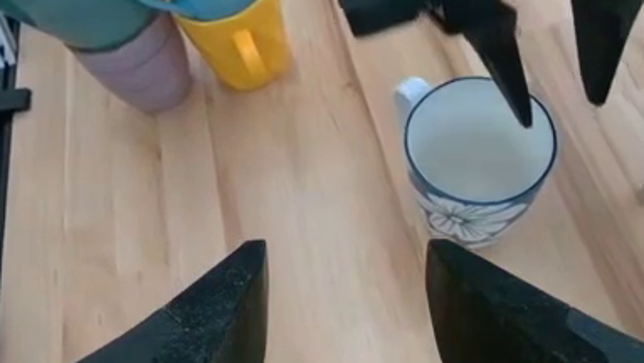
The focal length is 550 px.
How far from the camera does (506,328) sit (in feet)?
0.245

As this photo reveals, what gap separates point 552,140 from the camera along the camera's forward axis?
0.303 meters

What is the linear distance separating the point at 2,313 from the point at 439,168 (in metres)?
0.362

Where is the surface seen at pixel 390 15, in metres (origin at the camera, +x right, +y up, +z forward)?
(0.029, 0.071, 0.231)

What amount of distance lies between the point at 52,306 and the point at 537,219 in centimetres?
37.7

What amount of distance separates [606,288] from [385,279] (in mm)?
146

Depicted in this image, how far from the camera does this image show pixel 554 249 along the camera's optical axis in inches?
15.29

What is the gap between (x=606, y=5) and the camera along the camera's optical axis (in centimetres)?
24.8

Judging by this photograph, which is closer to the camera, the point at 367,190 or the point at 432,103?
the point at 432,103

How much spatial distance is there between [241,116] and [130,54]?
111mm

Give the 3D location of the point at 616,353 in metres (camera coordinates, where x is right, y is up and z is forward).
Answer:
(0.034, -0.020, 0.064)

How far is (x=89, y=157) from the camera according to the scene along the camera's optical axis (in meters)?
0.487

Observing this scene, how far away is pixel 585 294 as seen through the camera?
372mm

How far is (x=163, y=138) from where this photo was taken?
48.4 centimetres

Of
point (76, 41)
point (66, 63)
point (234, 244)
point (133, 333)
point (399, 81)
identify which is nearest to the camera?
point (133, 333)

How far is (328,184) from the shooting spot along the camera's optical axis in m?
0.438

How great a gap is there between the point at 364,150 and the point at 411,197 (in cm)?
5.7

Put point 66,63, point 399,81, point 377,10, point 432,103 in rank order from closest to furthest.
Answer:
point 377,10 → point 432,103 → point 399,81 → point 66,63

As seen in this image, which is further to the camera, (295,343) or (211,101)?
(211,101)

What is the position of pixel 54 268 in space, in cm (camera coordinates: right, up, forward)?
(-22.1, -7.2, 44.1)

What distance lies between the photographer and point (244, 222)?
433 millimetres

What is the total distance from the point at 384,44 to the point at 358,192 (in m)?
0.149

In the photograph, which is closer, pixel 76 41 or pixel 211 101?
pixel 76 41
